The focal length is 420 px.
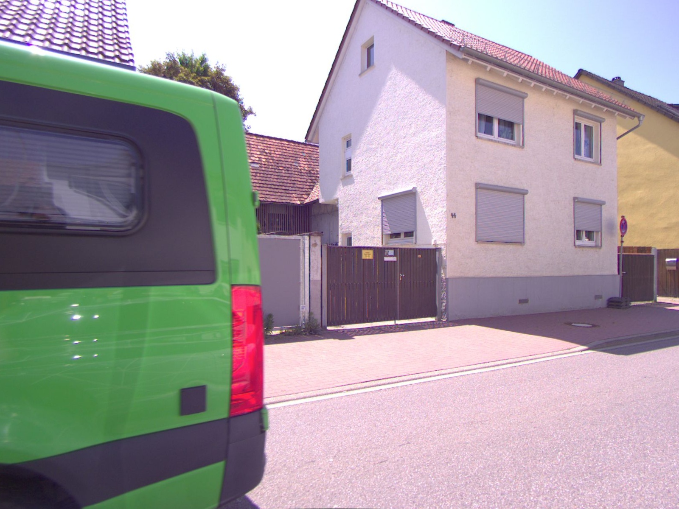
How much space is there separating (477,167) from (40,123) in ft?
36.5

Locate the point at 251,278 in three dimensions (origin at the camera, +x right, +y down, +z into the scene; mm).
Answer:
(-414, 109, 1966)

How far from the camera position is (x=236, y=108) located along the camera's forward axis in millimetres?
2023

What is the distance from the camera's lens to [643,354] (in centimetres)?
715

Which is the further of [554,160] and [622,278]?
[622,278]

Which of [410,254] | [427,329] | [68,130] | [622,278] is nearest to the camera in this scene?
[68,130]

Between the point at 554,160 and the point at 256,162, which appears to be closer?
the point at 256,162

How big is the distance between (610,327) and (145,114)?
10.6 meters

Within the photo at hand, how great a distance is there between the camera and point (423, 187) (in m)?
11.3

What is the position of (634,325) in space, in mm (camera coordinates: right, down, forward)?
(6869, 1588, 9780)

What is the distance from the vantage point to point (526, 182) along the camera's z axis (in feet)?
40.7

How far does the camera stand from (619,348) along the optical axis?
7640 mm

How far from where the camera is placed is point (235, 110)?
2.02 meters

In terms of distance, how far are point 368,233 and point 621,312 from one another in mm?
7624

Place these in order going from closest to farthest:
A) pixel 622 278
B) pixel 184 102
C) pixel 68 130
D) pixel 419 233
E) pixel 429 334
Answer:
pixel 68 130 → pixel 184 102 → pixel 429 334 → pixel 419 233 → pixel 622 278

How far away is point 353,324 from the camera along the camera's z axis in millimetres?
9330

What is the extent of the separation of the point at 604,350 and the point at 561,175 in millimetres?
7564

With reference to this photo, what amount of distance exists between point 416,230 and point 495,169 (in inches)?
110

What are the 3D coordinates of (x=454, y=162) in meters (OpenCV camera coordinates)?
(3.00, -2.31, 10.94)

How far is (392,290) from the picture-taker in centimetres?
1006

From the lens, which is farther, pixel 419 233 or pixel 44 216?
pixel 419 233

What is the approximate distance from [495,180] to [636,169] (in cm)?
1232

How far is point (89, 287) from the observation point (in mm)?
1576
